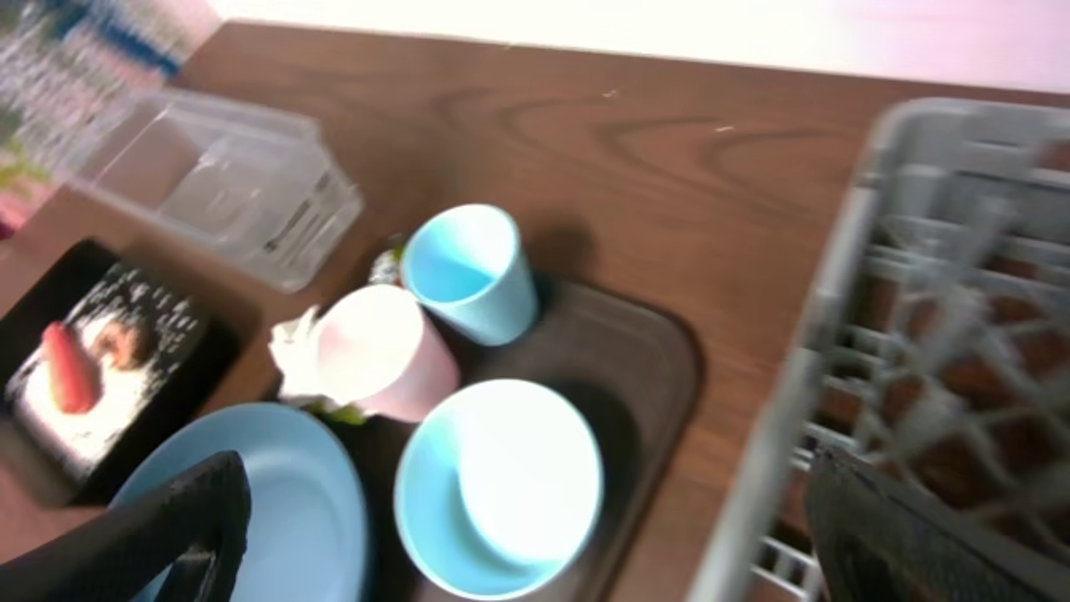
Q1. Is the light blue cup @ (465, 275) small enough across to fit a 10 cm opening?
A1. Yes

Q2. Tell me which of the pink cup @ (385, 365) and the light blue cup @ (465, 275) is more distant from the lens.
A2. The light blue cup

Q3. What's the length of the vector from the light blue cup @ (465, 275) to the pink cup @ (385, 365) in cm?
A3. 9.4 cm

